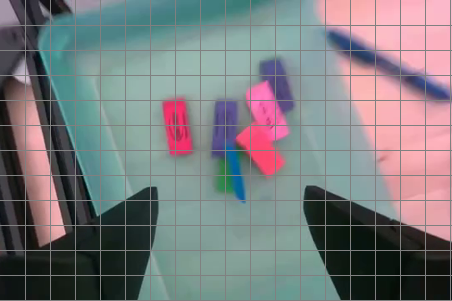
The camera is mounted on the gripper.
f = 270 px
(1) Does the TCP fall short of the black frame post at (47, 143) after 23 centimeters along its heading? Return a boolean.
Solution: false
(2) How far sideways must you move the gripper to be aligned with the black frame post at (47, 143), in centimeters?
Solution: left 14
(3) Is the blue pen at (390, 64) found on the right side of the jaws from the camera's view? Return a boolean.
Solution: true
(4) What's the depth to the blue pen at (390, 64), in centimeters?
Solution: 25
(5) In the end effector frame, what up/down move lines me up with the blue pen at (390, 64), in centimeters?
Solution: up 5
